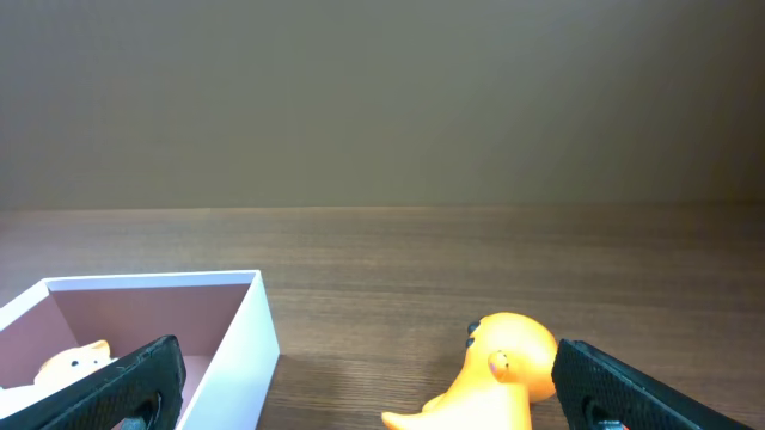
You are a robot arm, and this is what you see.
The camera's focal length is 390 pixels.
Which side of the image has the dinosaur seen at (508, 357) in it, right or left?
Right.
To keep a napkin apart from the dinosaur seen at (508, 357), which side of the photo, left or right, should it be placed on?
Left.
